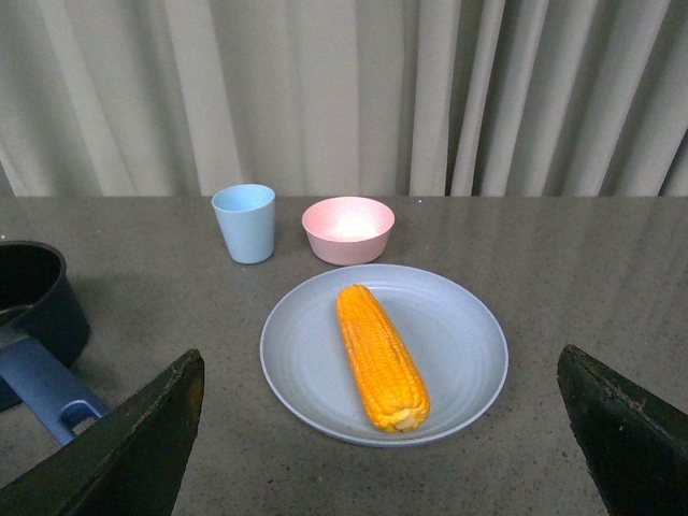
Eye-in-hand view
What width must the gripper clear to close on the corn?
Approximately 5.0 cm.
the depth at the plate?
Approximately 43.4 cm.
